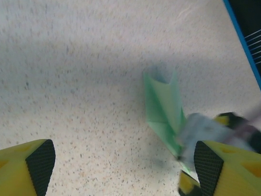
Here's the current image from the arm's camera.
* **remaining TCP advance to the plane @ (x=162, y=105):** 24.3 cm.
* **the plane @ (x=162, y=105) left or right of hand:** Right.
